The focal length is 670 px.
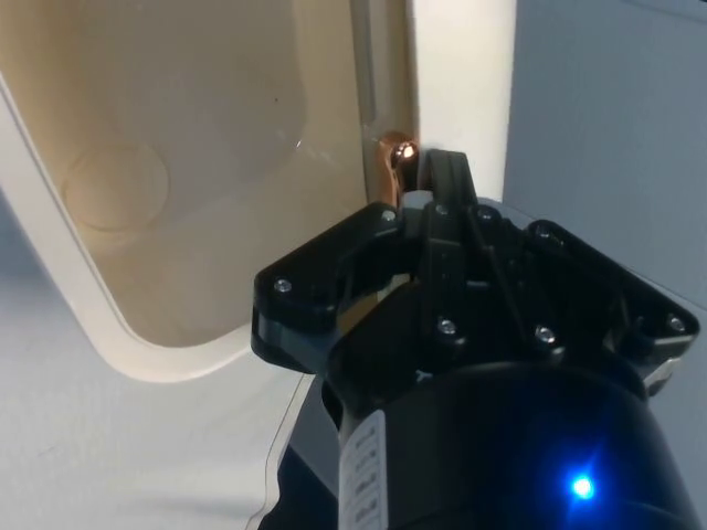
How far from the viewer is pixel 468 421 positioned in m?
0.113

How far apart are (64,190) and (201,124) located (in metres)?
0.103

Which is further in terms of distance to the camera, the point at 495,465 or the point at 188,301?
the point at 188,301

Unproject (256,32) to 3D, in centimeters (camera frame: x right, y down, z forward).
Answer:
(-6.9, -17.1, 47.3)

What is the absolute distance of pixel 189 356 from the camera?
402 mm

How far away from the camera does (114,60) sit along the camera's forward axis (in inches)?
16.76

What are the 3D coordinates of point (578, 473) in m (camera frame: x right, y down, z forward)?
(0.034, 0.030, 0.105)

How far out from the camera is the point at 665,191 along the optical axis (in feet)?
2.688

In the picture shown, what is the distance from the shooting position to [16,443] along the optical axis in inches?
20.34

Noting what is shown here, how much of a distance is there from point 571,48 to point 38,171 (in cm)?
69.8

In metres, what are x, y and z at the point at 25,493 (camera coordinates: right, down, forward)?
(-0.265, 0.174, 0.544)

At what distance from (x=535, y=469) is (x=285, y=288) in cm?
7.3

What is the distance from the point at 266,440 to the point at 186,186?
32.0 centimetres

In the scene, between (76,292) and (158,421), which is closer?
(76,292)

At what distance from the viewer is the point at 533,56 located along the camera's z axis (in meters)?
0.867

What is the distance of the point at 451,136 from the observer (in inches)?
10.30

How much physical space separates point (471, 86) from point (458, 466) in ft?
0.613

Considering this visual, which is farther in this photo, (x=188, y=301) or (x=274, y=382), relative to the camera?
(x=274, y=382)

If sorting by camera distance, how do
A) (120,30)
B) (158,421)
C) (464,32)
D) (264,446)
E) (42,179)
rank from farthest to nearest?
(264,446) → (158,421) → (120,30) → (42,179) → (464,32)

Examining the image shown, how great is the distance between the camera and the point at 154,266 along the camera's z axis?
482 millimetres

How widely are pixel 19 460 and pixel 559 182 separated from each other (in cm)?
72.6

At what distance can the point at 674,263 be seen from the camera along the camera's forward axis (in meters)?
0.850

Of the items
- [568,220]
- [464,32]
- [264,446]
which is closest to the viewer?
[464,32]
